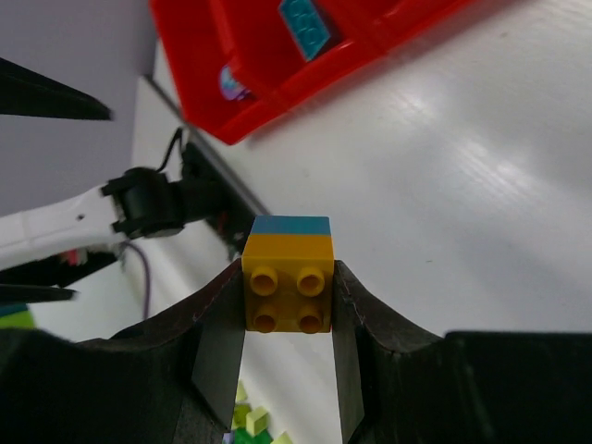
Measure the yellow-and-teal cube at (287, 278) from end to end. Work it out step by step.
Real span: about 4.6 cm
Edge pixels: (286, 331), (289, 216)
Apparent span = sqrt((289 - 286)^2 + (331 - 216)^2) = 115 px
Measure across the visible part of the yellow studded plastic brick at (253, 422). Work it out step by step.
Real span: about 4.3 cm
Edge pixels: (246, 428), (267, 413)
Apparent span = sqrt((267 - 246)^2 + (428 - 413)^2) = 26 px
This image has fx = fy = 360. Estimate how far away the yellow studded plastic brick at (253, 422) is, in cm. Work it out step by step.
Distance from the camera = focal length * real span / apparent span = 360 * 4.3 / 26 = 59.5 cm
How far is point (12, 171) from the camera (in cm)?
64.0
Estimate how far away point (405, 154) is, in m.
0.31
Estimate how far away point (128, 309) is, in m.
1.07
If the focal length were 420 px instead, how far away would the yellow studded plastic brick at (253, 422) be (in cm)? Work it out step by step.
Distance from the camera = focal length * real span / apparent span = 420 * 4.3 / 26 = 69.5 cm
